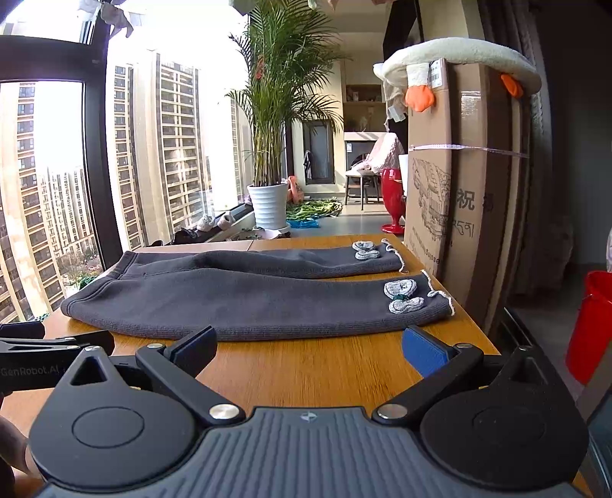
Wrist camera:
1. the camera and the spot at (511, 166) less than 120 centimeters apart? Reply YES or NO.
YES.
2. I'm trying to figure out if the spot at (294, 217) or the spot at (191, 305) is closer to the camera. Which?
The spot at (191, 305).
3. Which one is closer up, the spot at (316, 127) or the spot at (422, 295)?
The spot at (422, 295).
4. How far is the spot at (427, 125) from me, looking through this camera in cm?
About 58.8 centimeters.
